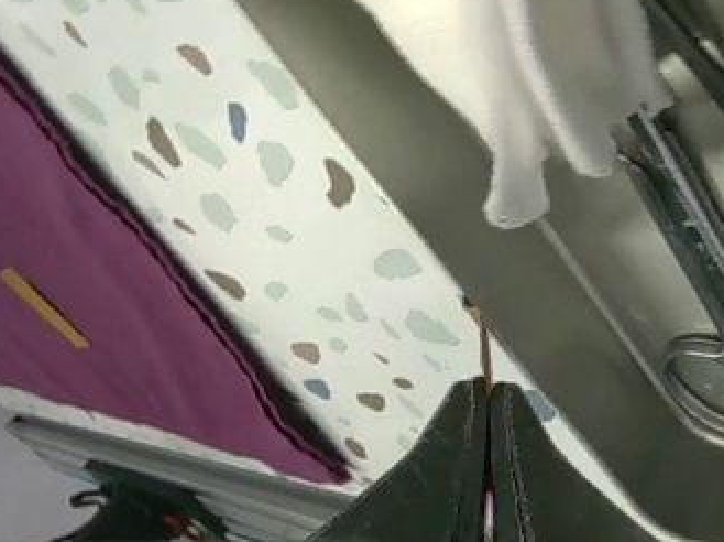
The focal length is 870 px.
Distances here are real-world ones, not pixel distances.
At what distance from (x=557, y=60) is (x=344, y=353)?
211 mm

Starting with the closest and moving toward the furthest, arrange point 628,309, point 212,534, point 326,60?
point 326,60, point 628,309, point 212,534

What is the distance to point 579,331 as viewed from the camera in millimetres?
196

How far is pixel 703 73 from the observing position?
13.3cm

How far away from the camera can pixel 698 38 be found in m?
0.131

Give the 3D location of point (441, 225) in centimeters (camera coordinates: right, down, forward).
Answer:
(1.6, -0.9, 17.5)

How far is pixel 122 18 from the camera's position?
24.3cm

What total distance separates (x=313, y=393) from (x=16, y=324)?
0.292 m

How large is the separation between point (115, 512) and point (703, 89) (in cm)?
67.8

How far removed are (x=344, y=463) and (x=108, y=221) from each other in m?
0.151

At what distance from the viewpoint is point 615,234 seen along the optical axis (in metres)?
0.179

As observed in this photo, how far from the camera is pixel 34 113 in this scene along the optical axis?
0.311 meters

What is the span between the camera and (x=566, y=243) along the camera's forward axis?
192 millimetres

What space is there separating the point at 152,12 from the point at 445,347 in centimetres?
12.2

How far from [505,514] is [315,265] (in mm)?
194

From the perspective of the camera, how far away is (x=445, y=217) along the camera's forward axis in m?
0.177

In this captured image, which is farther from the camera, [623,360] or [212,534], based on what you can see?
[212,534]

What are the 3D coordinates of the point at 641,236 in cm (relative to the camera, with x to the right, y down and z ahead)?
(5.8, -0.7, 17.5)

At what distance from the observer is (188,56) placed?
0.774 feet

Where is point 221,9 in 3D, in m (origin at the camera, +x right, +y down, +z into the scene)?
(-0.032, -0.061, 0.213)

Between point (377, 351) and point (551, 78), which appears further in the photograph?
point (377, 351)

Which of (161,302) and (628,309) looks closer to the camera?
(628,309)

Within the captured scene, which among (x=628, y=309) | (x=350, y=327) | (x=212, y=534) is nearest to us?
(x=628, y=309)
